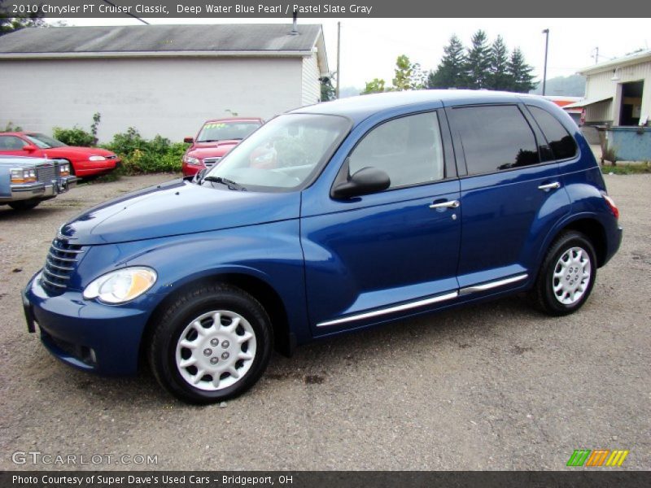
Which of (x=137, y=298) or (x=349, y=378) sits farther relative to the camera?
(x=349, y=378)

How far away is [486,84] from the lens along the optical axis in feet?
251

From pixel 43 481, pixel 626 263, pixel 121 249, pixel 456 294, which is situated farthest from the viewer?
pixel 626 263

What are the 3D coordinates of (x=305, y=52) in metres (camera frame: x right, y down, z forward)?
(-0.64, -6.13, 17.42)

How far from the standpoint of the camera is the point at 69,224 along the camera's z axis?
137 inches

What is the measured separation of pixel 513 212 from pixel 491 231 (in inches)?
10.0

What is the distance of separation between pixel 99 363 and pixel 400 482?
174 cm

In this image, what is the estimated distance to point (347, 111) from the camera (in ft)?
12.8

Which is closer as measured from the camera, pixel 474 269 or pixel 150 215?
pixel 150 215

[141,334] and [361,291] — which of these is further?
[361,291]

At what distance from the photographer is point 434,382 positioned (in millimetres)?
3514

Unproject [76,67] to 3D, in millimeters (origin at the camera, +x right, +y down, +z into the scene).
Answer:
(-8452, -5990, 18531)

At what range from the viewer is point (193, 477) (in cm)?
264

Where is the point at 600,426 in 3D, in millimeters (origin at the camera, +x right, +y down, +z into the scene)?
(1513, 1006, 3002)

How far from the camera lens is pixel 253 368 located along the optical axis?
131 inches

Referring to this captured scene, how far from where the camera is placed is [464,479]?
261 centimetres

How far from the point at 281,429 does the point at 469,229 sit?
190 cm

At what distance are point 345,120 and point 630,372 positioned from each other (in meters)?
2.55

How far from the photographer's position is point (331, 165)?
3523mm

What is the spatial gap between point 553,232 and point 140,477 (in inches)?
133

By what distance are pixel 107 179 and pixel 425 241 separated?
1340 cm

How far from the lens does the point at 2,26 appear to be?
35594mm

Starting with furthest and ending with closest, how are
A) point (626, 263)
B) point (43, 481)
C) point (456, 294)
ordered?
1. point (626, 263)
2. point (456, 294)
3. point (43, 481)
